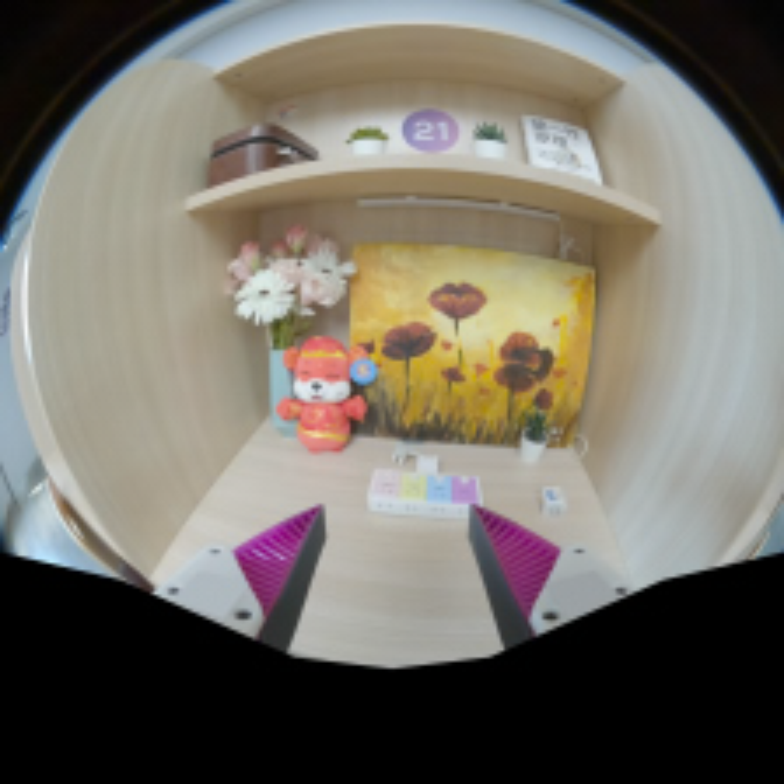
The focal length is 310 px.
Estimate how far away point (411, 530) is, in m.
0.443
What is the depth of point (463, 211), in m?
0.525
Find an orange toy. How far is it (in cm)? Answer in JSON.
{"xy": [323, 365], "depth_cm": 55.9}
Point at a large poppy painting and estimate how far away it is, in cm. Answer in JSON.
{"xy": [463, 341], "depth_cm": 57.2}
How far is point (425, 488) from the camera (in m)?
0.478
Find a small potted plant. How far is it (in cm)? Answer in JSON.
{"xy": [362, 141], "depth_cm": 34.8}
